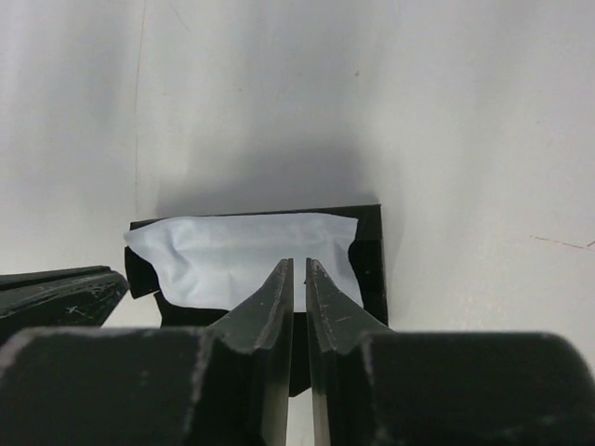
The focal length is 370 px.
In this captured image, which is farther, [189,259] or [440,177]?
[189,259]

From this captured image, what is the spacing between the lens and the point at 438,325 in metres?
0.218

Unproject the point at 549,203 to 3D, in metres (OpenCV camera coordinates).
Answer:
(0.137, -0.012, 0.199)

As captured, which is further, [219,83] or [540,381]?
[219,83]

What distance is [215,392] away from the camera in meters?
0.040

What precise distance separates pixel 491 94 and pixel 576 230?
8.9cm

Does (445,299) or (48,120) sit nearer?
(445,299)

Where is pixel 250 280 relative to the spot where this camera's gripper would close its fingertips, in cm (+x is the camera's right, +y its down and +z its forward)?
(-3.2, 1.8, 8.6)

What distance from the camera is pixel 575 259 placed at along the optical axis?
198mm

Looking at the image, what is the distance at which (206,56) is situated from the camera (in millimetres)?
244

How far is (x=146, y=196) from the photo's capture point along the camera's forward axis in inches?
10.33

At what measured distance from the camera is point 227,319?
86 mm

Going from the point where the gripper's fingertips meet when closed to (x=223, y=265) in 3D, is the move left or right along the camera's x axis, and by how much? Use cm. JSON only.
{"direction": "left", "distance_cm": 4.8}

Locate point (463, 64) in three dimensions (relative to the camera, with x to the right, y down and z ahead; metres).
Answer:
(0.092, -0.092, 0.206)

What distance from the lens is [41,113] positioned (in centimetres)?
28.0

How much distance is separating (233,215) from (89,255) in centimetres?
13.0

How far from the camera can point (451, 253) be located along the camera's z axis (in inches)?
8.43

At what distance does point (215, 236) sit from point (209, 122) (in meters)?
0.084

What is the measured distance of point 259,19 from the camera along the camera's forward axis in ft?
0.764

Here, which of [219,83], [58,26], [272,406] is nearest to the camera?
[272,406]

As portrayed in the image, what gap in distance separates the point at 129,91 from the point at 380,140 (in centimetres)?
18.2

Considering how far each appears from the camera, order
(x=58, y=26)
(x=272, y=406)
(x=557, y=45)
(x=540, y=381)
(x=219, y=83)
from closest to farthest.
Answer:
(x=540, y=381) → (x=272, y=406) → (x=557, y=45) → (x=219, y=83) → (x=58, y=26)

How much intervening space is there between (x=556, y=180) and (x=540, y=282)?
0.187 feet

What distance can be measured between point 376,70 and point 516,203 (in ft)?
0.368

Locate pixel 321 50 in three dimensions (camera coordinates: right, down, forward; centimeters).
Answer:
(1.2, -10.9, 22.5)

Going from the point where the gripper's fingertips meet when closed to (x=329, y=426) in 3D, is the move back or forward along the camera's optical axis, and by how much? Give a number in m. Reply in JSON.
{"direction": "back", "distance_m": 0.083}

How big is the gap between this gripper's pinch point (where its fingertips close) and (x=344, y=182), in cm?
9.4
